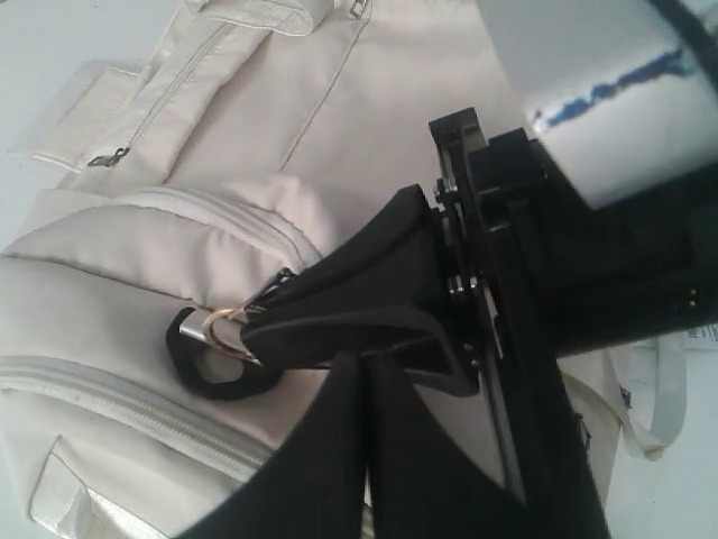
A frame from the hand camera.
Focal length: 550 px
From where the camera is, is the spot at x=143, y=171 the more distant one compared to the spot at x=380, y=394? True or false?
true
is the camera less than 9 in away from the spot at x=362, y=76
True or false?
false
How far back from the lens is the spot at x=634, y=502 in inches?
approximately 14.7 in
